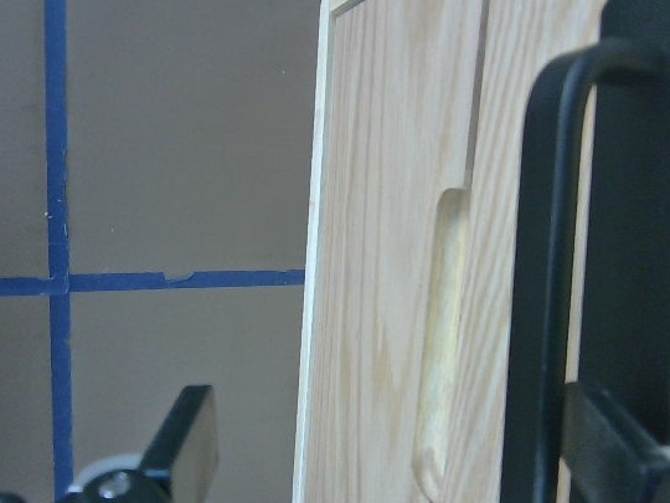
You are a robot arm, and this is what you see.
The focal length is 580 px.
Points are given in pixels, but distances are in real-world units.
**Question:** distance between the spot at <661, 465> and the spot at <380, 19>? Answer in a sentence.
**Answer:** The distance from the spot at <661, 465> to the spot at <380, 19> is 23cm.

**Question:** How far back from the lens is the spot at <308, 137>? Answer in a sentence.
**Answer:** In camera coordinates, the spot at <308, 137> has a depth of 36cm.

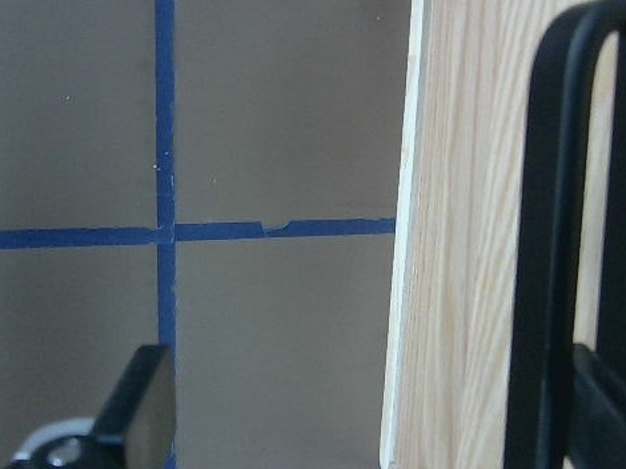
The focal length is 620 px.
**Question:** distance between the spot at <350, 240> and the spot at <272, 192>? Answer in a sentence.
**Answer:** The distance from the spot at <350, 240> to the spot at <272, 192> is 6cm.

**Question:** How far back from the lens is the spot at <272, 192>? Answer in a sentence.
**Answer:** In camera coordinates, the spot at <272, 192> has a depth of 36cm.

